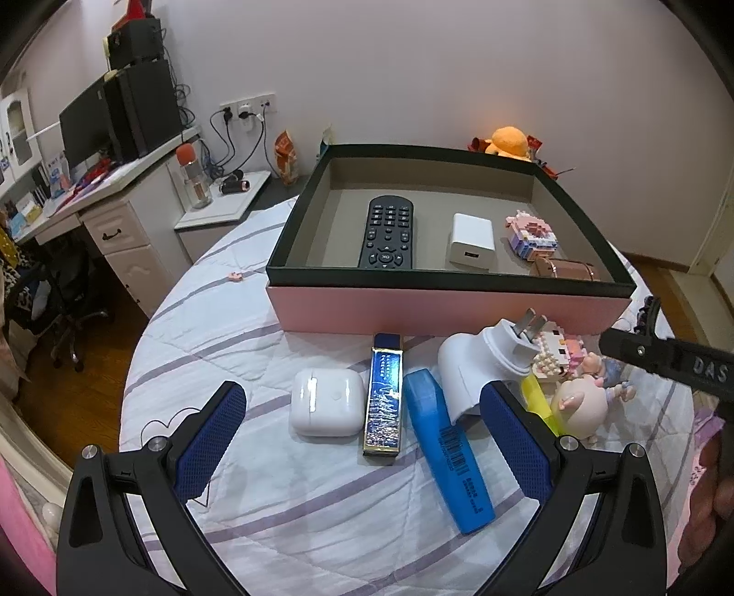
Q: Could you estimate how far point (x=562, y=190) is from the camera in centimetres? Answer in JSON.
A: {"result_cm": 24.1}
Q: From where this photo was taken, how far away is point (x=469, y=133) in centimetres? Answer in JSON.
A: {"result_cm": 93.7}
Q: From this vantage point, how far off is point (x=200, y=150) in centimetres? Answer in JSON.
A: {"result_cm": 95.0}
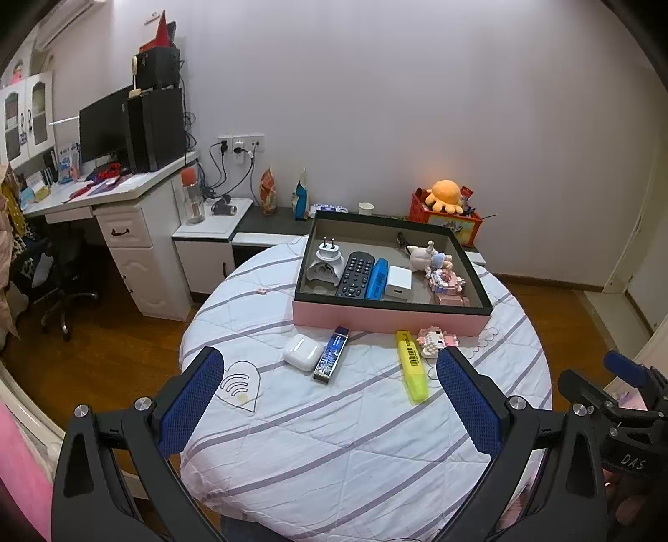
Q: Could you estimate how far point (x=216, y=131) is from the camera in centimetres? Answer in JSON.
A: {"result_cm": 106.4}
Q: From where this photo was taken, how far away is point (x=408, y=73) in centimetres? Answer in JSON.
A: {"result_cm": 86.4}
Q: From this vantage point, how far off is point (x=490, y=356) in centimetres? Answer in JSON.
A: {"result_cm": 30.8}
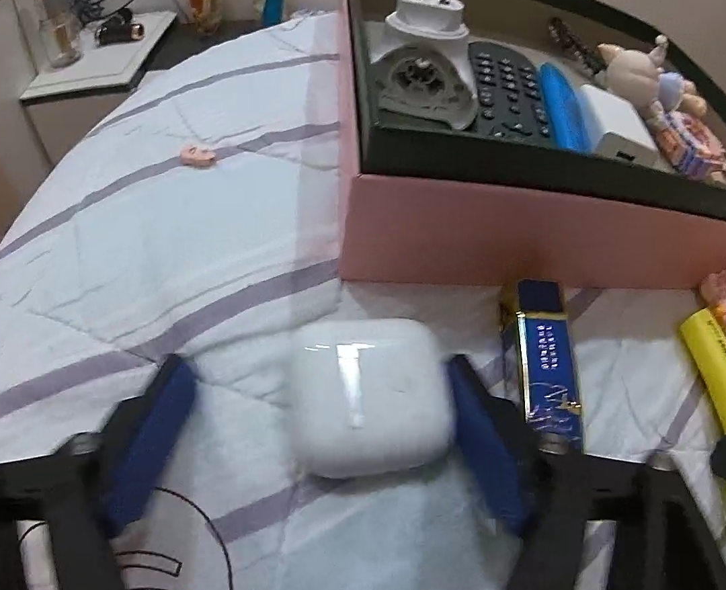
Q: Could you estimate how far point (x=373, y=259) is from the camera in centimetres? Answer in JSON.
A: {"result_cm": 12.5}
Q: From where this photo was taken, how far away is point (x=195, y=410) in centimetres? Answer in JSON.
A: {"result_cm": 10.3}
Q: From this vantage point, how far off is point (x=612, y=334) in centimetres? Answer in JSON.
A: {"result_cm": 13.7}
